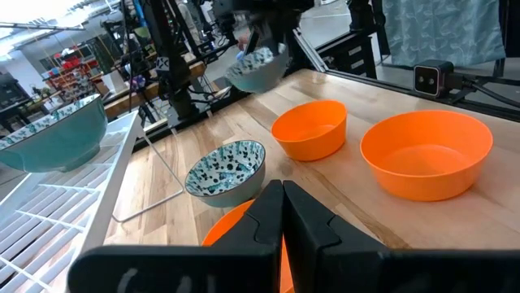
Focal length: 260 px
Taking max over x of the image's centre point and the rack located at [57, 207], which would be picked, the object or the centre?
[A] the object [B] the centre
[B]
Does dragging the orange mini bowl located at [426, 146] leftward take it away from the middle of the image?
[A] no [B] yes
[A]
